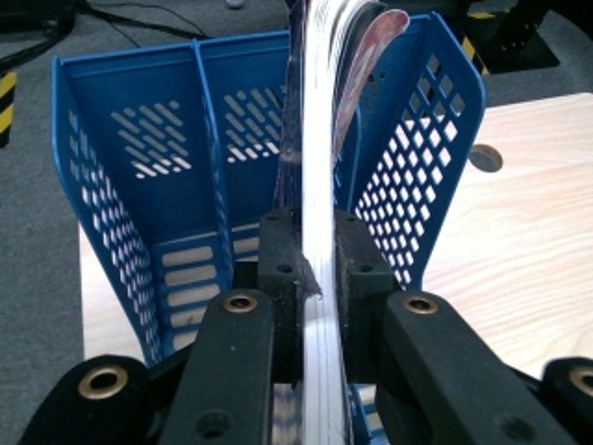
Prompt: So how far away from us is the page block @ column 321, row 279 in this picture? A rough figure will do. Answer in a sentence.
Response: The camera is 0.1 m from the page block @ column 321, row 279.

Prompt: Tell me if point column 41, row 128 is nearer to the camera than 2 m. Reply YES or NO.
Response: YES

Prompt: I'm trying to figure out if point column 553, row 286 or point column 34, row 130 is closer to the camera. Which? Tell me briefly.
Response: Closer: point column 553, row 286

Prompt: I want to know how far point column 62, row 240 is from the camera. A rough figure will do. Tell me briefly.
Response: Roughly 1.1 m from the viewpoint.

Prompt: I'm wondering how far the page block @ column 321, row 279 is from point column 475, row 232. A rough figure will do. Answer in a sentence.
Response: The distance is about 0.5 m.

